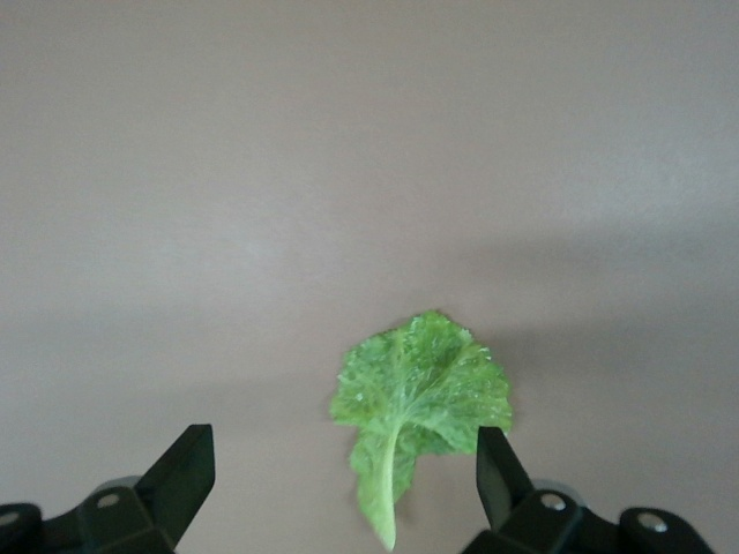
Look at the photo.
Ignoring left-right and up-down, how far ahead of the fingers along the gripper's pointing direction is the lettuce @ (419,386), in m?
0.159 m forward.
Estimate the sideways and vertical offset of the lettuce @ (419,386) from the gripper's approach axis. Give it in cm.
It's 4.4 cm right and 2.7 cm down.
